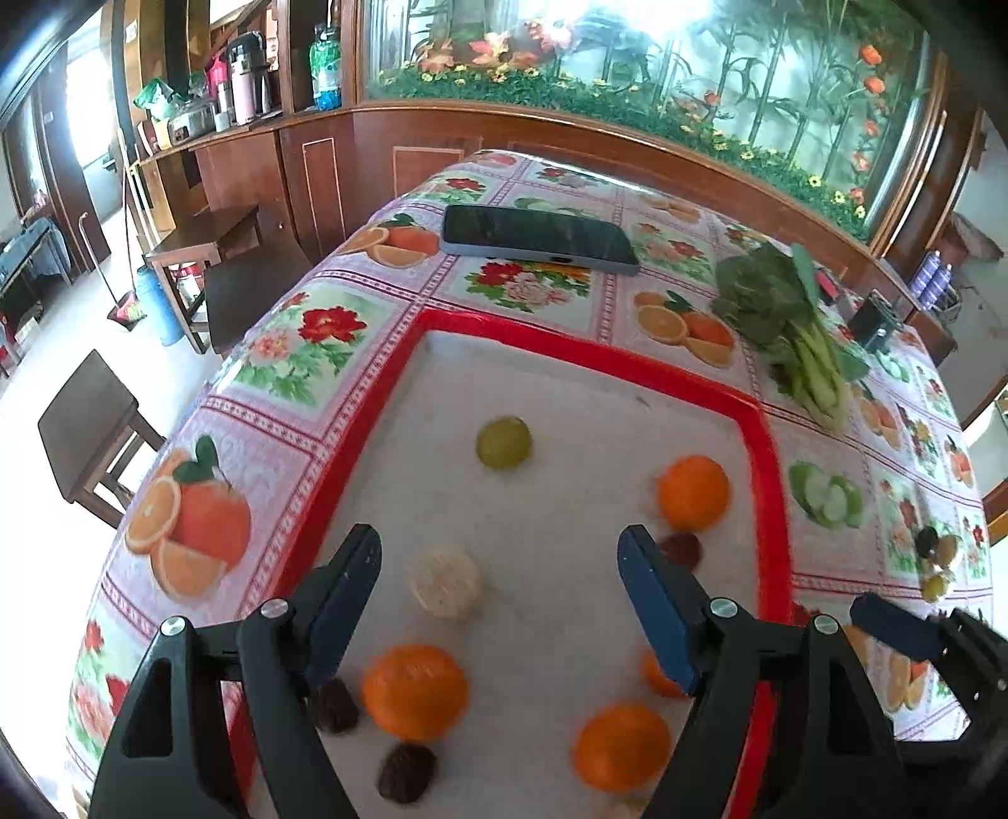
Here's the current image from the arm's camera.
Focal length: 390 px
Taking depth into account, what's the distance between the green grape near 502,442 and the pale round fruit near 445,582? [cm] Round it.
I get 7 centimetres.

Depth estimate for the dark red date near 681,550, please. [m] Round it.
0.15 metres.

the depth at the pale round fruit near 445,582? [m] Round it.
Approximately 0.12 metres.

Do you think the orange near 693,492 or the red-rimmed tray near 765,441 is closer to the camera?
The orange is closest.

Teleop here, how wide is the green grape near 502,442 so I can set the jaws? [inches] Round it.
It measures about 1 inch.

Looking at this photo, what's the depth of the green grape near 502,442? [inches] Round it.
Approximately 7 inches.

